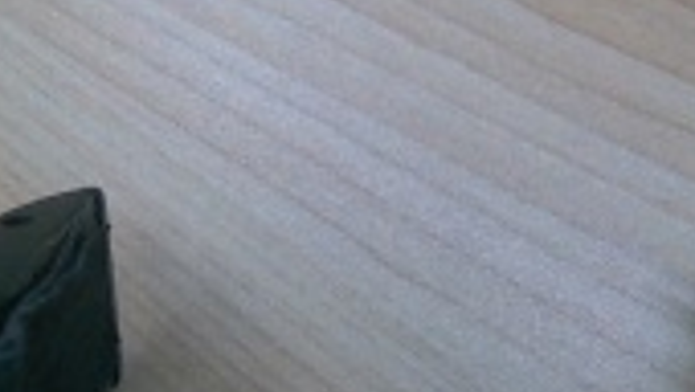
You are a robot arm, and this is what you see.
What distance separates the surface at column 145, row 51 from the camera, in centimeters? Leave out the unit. 13
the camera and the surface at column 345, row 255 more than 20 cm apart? No
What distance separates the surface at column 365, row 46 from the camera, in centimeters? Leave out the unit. 13
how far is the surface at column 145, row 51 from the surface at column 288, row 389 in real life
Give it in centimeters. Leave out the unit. 5
